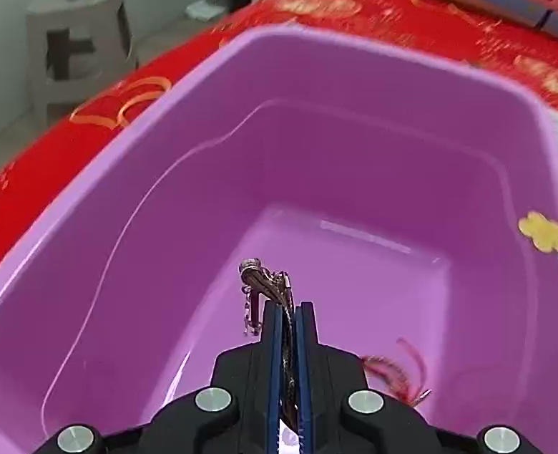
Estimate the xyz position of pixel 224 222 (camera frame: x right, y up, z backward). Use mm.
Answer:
(-46, 4, -366)

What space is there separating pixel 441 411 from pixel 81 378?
244 mm

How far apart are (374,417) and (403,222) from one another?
13.78 inches

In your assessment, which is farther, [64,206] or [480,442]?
[64,206]

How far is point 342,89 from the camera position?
350 mm

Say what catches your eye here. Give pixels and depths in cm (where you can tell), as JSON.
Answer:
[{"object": "red-corded bracelet", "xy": [395, 366]}, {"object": "yellow flower charm", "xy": [542, 230], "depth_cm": 13.1}]

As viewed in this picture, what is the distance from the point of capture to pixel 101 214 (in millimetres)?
215

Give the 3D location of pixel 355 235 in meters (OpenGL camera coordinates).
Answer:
(0.075, -0.009, -0.427)

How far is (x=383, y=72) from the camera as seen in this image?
328mm

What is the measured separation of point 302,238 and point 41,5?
1.171 m

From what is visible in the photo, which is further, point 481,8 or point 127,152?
point 481,8

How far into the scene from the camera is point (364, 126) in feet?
1.190

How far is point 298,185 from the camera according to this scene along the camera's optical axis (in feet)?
1.394

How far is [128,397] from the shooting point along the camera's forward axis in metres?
0.272

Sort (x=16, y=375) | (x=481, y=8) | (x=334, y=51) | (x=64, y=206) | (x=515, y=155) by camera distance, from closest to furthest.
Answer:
(x=16, y=375), (x=64, y=206), (x=515, y=155), (x=334, y=51), (x=481, y=8)

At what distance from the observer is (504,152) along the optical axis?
1.027 feet

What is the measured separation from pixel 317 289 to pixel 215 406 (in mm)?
312

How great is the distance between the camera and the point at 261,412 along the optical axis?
8.0 cm
